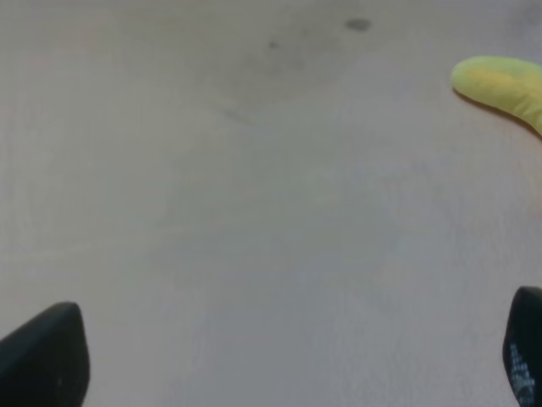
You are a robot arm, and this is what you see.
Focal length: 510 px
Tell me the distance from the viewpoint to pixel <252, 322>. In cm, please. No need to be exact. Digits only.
35
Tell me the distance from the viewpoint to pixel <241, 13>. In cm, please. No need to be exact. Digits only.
54
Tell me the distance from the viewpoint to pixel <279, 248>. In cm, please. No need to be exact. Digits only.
39
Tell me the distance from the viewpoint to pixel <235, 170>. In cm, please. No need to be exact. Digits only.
43
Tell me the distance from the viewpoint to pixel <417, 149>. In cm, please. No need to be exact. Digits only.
44
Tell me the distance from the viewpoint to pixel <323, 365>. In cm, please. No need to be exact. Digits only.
34
